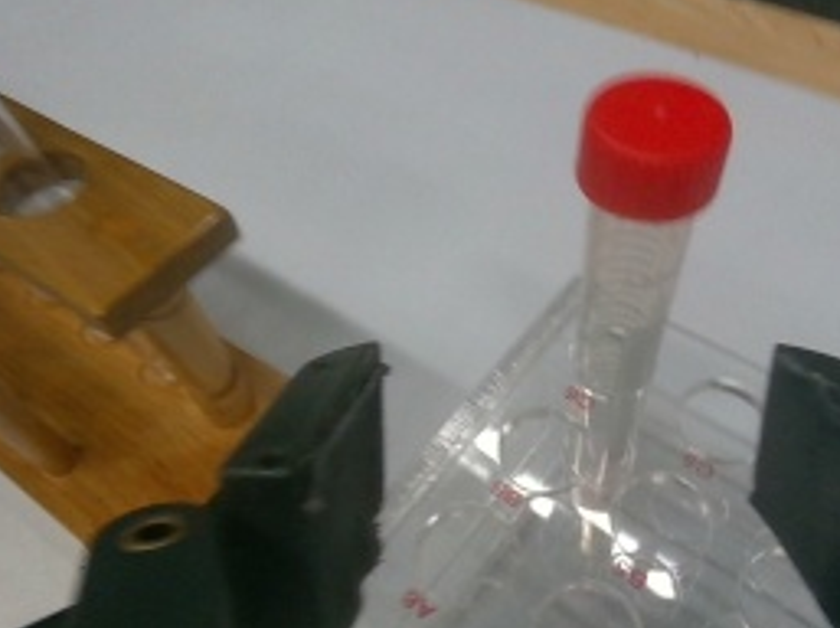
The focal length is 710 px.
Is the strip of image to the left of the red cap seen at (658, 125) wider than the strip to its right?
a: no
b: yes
b: yes
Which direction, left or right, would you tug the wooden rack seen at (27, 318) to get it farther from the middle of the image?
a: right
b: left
b: left
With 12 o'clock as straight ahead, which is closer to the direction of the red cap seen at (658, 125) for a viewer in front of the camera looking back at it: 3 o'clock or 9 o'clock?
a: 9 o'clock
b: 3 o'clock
a: 9 o'clock
